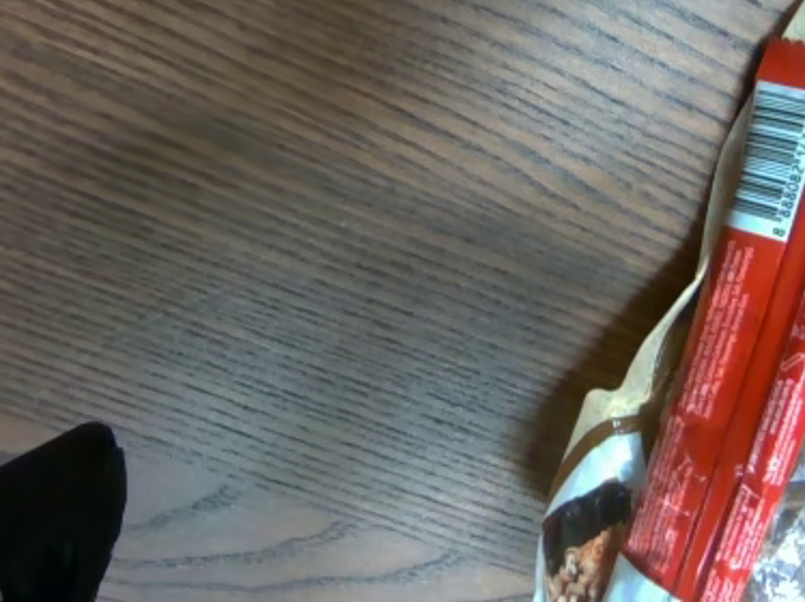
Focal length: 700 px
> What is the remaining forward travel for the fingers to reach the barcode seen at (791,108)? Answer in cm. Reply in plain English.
Measured along the approach axis, the fingertips are short of the barcode seen at (791,108) by 7.4 cm.
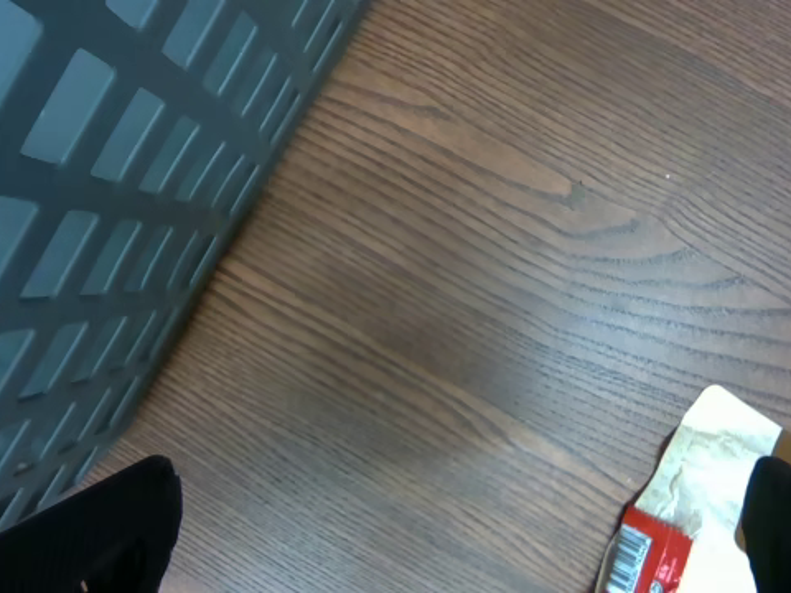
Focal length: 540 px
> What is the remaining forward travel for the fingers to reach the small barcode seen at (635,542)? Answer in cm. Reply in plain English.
Measured along the approach axis, the fingertips are short of the small barcode seen at (635,542) by 11.4 cm.
